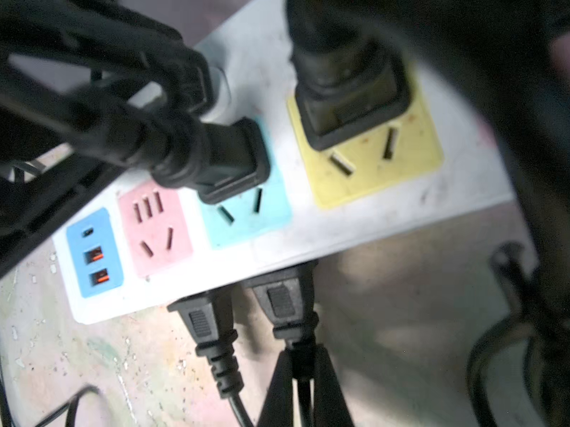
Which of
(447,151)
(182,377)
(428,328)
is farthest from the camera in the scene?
(182,377)

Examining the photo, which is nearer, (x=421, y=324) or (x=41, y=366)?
(x=421, y=324)

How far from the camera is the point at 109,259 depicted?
0.109m

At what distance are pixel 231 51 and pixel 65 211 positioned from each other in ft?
0.216

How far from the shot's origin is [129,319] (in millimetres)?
154

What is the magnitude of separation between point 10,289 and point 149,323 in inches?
6.71

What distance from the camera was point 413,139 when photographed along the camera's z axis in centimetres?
6.1

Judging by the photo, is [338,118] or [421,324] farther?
[421,324]

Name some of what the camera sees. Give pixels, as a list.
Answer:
- thin cord (305, 400)

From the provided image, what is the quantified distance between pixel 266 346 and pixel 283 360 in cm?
3.6

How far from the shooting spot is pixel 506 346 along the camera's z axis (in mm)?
75

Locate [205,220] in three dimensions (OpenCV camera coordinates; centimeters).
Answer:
(-2.8, 0.2, 8.8)

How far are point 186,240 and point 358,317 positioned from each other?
73mm

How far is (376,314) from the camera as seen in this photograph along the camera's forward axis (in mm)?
93

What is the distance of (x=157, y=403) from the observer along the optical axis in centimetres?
14.7

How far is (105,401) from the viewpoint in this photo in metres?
0.170

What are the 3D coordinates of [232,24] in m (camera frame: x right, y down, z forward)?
(-0.017, -0.057, 0.080)

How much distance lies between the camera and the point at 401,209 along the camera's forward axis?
6.4 cm
